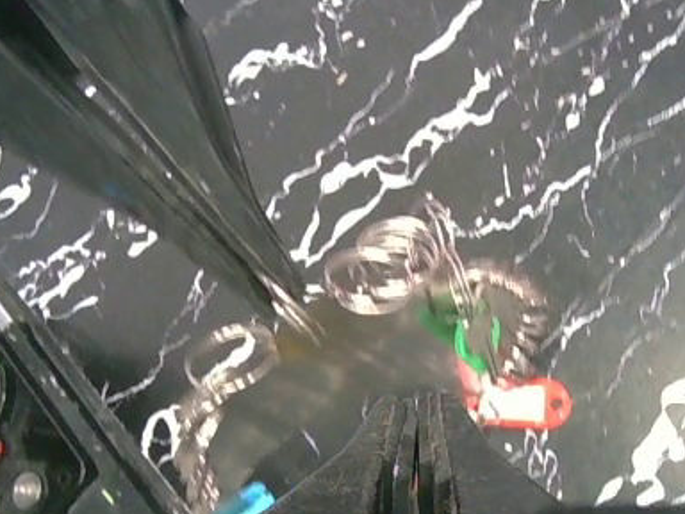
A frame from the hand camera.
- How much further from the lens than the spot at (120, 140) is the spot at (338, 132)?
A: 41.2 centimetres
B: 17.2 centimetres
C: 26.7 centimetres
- C
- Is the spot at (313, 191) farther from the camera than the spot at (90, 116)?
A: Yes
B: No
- A
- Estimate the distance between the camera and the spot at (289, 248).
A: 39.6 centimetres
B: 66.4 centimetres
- A
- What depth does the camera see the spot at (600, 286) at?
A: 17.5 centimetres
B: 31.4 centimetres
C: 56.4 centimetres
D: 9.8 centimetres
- B
